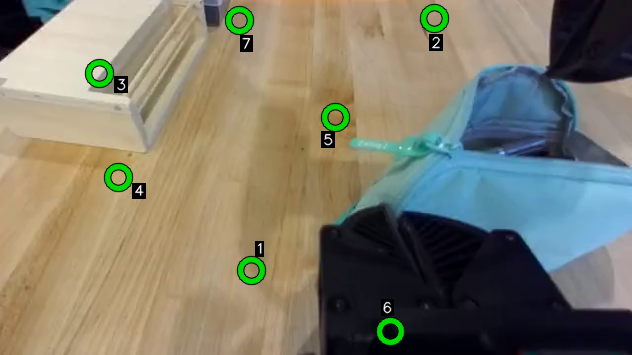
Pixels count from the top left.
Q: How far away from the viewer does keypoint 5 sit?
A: Its depth is about 35.5cm.
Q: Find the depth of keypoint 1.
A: About 24.6cm.
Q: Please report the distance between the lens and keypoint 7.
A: Close to 45.5cm.
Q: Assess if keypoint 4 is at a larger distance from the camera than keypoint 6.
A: Yes.
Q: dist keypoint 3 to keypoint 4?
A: Approximately 8.1cm.
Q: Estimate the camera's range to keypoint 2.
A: The depth is 51.2cm.
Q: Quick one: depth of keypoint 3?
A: I'd say 27.9cm.
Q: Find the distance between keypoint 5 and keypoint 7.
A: Around 20.7cm.
